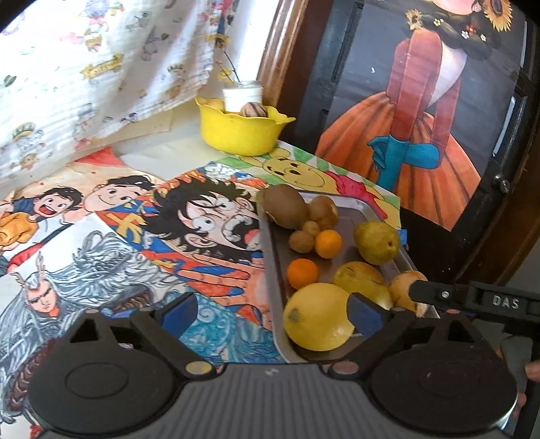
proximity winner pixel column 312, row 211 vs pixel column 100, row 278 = pixel column 100, row 278
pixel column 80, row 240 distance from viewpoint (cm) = 20.3
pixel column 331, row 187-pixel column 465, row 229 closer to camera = pixel column 331, row 187
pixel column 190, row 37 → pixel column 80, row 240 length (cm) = 41.0
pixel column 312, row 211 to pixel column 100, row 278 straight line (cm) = 26.0
